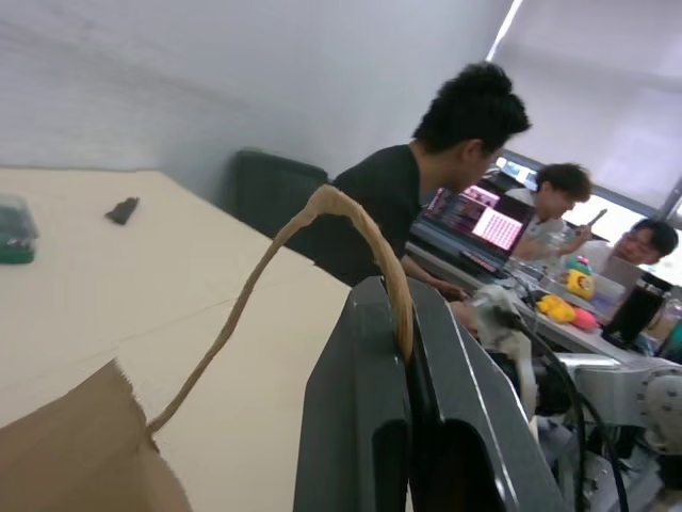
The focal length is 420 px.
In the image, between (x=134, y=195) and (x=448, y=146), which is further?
(x=448, y=146)

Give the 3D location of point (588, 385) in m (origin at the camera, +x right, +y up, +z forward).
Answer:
(0.208, -0.106, 0.346)

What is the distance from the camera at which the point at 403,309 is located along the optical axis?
2.80 inches

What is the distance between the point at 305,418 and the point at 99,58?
30.24 inches

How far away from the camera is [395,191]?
34.62 inches

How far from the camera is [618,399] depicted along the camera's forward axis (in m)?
0.335

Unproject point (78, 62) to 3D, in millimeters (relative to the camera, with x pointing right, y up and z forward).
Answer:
(-394, 296, 624)

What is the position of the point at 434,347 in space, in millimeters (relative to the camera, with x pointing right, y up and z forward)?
(15, -14, 66)

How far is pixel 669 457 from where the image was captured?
319 mm

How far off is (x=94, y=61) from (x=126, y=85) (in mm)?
68

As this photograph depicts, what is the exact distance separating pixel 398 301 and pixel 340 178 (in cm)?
83.5

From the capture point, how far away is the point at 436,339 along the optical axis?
67 millimetres

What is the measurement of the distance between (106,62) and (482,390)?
79.0 centimetres

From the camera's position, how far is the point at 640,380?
1.087ft

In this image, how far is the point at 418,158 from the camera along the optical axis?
908 millimetres

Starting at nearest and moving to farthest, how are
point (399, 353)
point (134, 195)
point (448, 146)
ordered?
point (399, 353), point (134, 195), point (448, 146)

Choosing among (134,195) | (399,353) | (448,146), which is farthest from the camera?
(448,146)

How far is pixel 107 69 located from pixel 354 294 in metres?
0.765

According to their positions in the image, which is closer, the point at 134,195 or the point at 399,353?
the point at 399,353

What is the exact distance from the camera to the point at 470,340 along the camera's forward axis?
0.230 ft

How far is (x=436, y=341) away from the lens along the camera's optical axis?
67 millimetres

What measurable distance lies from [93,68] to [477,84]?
71.1 cm
